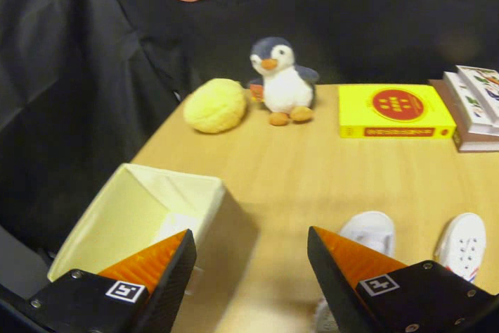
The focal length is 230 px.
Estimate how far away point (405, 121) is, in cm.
39.2
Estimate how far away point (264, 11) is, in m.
0.647
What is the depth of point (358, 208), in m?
0.331
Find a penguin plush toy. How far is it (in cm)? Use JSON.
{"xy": [287, 79], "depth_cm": 49.9}
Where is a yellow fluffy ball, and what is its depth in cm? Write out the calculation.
Position in the image: (215, 103)
Edges: (185, 106), (246, 106)
Apparent size = 246 - 185 = 61 px
Physical size ≈ 15.1 cm
Depth = focal length * physical size / apparent size = 230 * 15.1 / 61 = 56.9 cm
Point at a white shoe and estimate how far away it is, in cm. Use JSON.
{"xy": [368, 229], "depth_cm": 26.7}
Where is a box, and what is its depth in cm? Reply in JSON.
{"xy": [387, 110], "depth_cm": 43.0}
